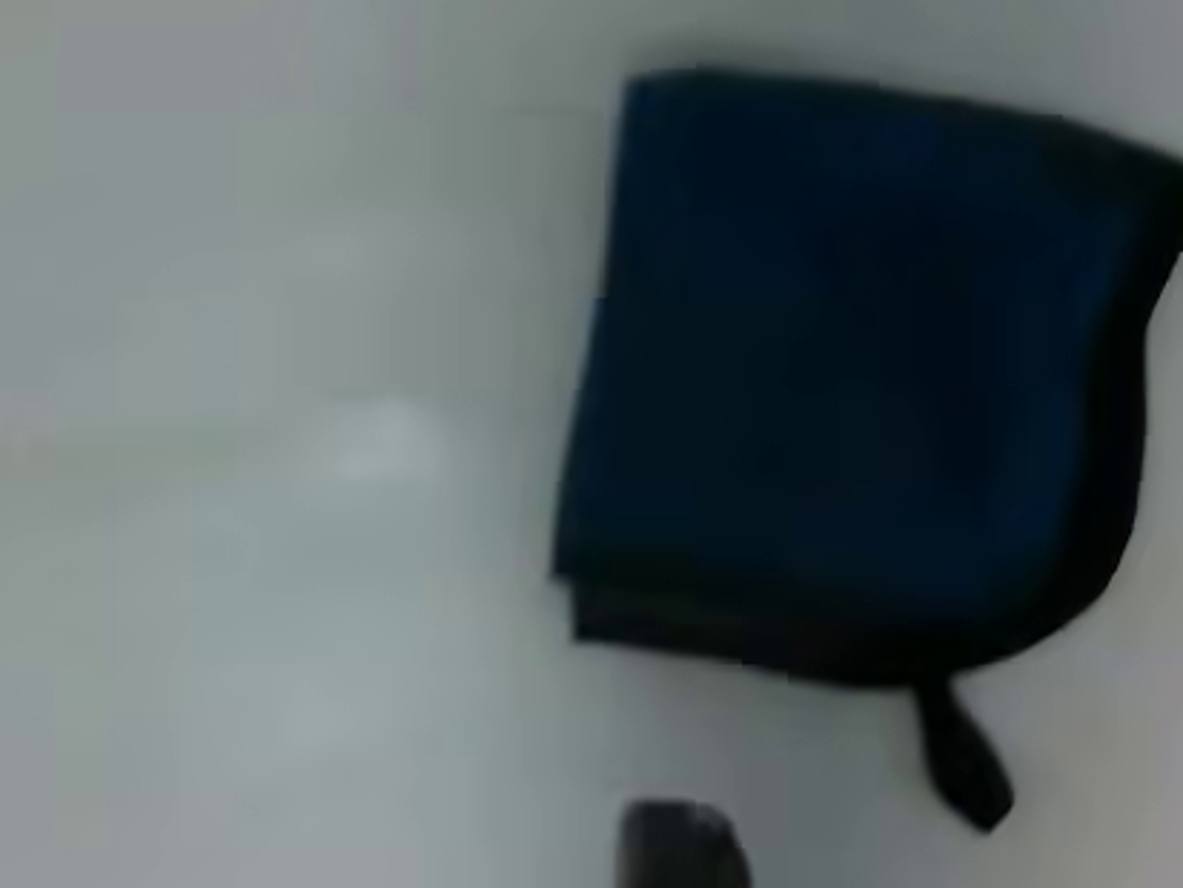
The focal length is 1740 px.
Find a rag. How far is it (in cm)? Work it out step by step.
Position in the image: (852, 362)
Endpoints: (797, 676), (926, 95)
Size in the image = √((926 - 797)² + (676 - 95)²) = 595 px
Physical size ≈ 12.2 cm
Depth = focal length · physical size / size in the image = 1740 · 12.2 / 595 = 35.7 cm
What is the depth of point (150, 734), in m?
0.373
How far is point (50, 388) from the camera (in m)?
0.357
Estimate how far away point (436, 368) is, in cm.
35.7
